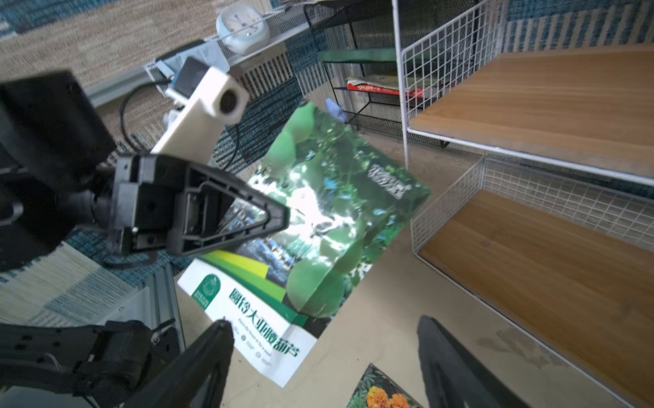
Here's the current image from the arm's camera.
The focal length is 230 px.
alignment move for the seed bag seen at (x=329, y=212) in cm? Format: JSON Use signs: + is right and up.
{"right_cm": 0.3, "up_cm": 1.0}
Robot, how far forward along the approach axis is the seed bag seen at (x=329, y=212) from your fingertips in cm? Format: JSON
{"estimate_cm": 7.9}
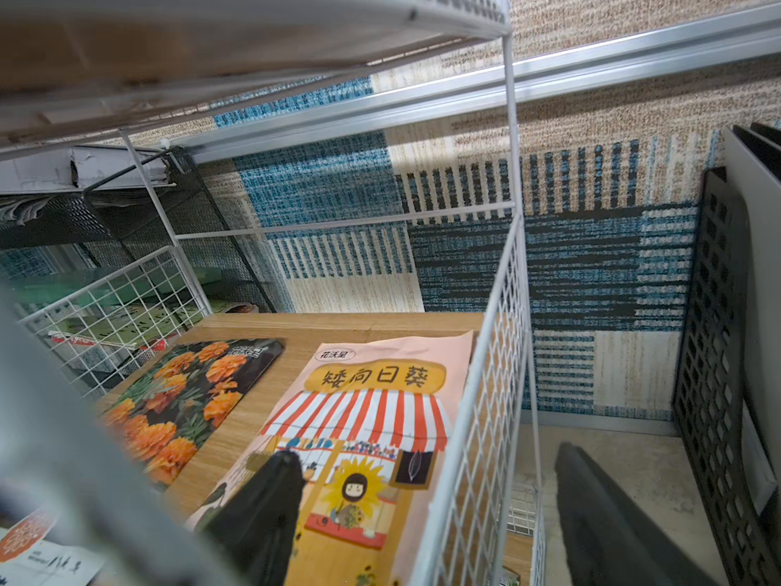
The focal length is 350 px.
Robot, how far forward along the approach axis is the pink sunflower bag seen at (x=375, y=419) from your fingertips in cm? Format: JSON
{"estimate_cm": 6.5}
